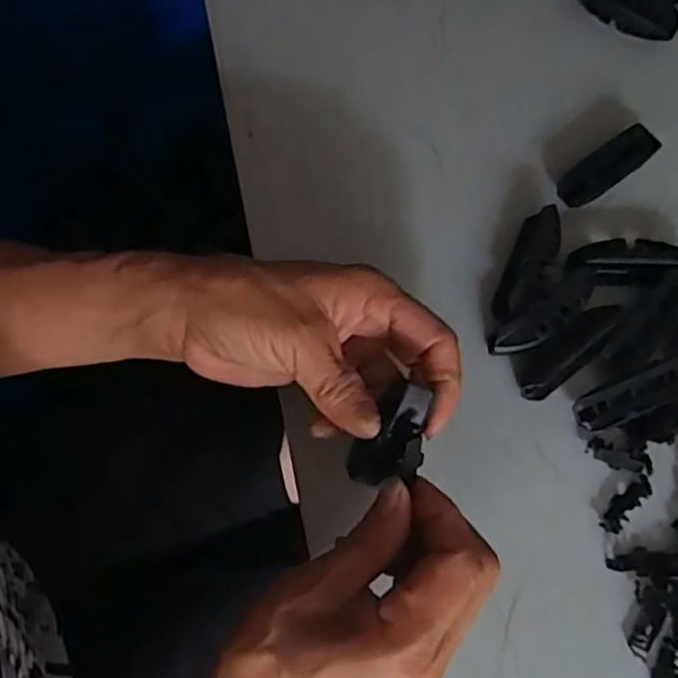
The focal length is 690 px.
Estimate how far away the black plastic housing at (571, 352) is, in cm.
37.6
